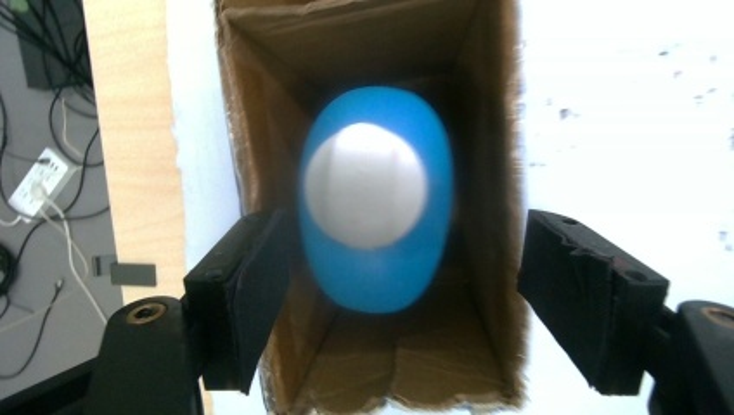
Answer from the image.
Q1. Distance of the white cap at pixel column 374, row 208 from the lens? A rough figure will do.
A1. 0.10m

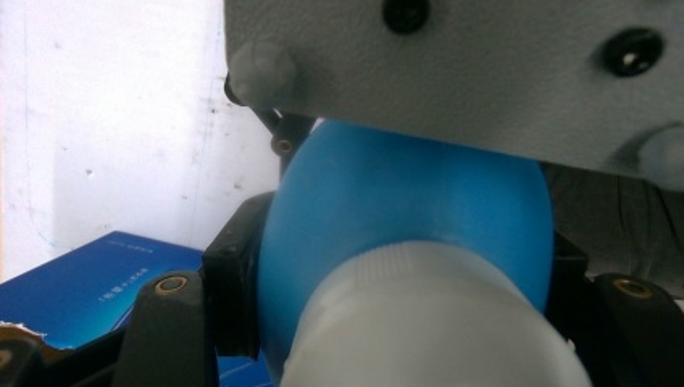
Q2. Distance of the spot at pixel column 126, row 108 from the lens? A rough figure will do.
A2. 0.34m

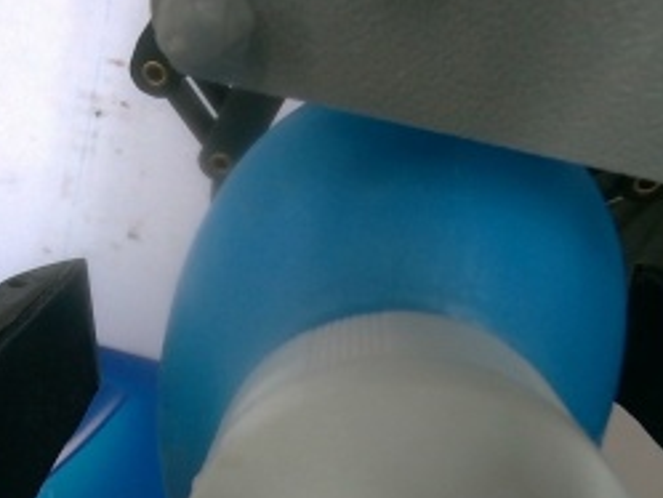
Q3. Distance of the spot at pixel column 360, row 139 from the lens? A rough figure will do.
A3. 0.08m

